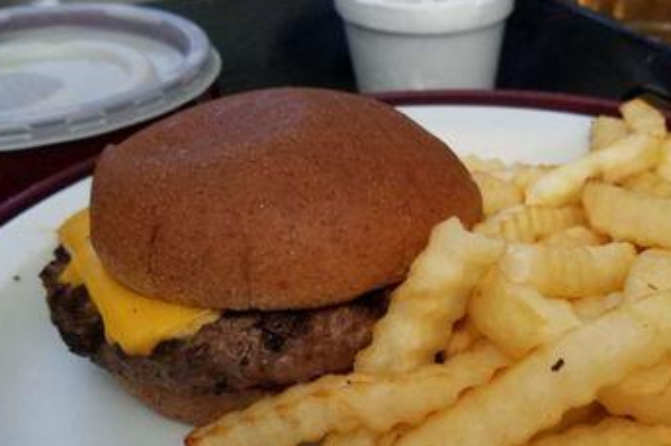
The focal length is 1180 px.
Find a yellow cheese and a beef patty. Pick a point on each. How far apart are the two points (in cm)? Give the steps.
Yellow cheese: at (124, 302), depth ≈ 32.6 cm
Beef patty: at (220, 341), depth ≈ 31.8 cm
Difference across the image ≈ 3.0 cm
Depth difference = 32.6 - 31.8 = 0.8 cm
Straight-line distance = sqrt(difference across the image^2 + depth difference^2) = sqrt(3.0^2 + 0.8^2) = 3.1 cm
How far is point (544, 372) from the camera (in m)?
0.27
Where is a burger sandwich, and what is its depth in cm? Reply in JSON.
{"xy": [249, 245], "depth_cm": 31.3}
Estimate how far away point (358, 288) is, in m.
0.32
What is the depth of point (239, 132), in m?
0.33
